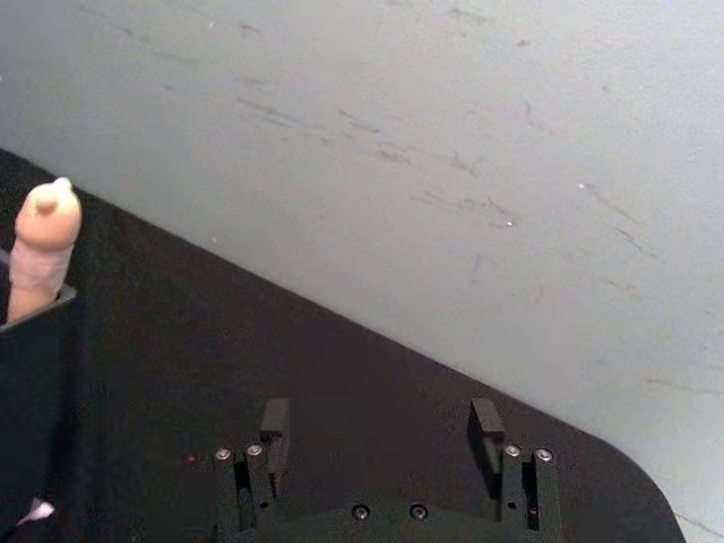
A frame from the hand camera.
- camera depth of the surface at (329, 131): 39.7 cm.
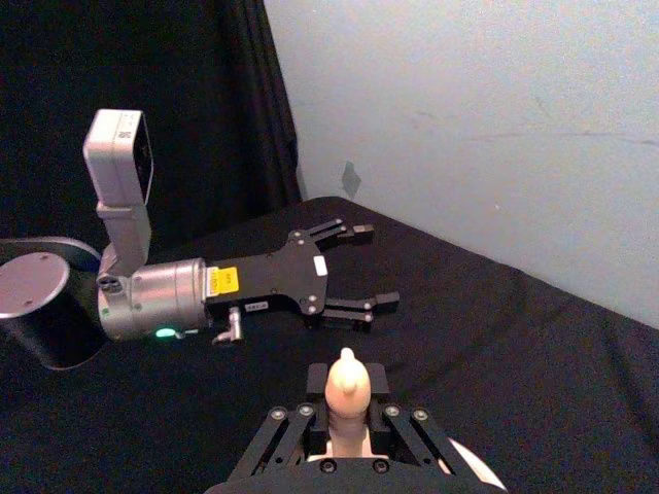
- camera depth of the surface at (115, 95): 75.5 cm.
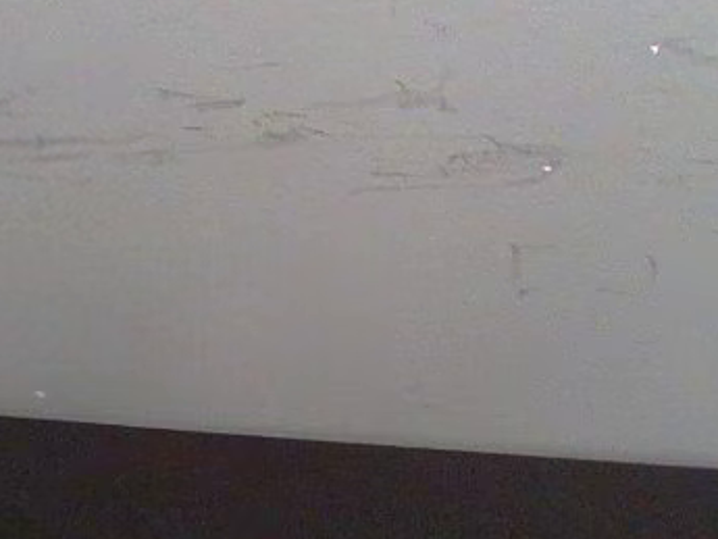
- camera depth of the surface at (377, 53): 36.4 cm.
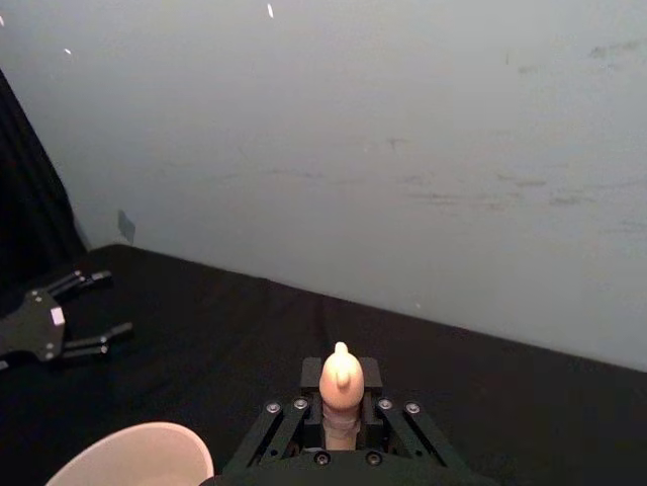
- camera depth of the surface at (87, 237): 93.7 cm.
